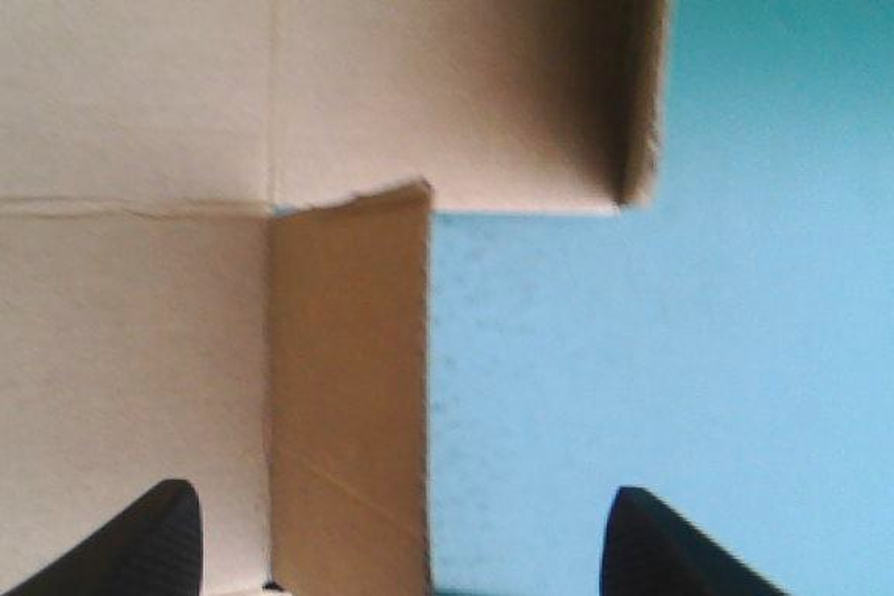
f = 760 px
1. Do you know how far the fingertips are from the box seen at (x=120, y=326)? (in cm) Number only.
9
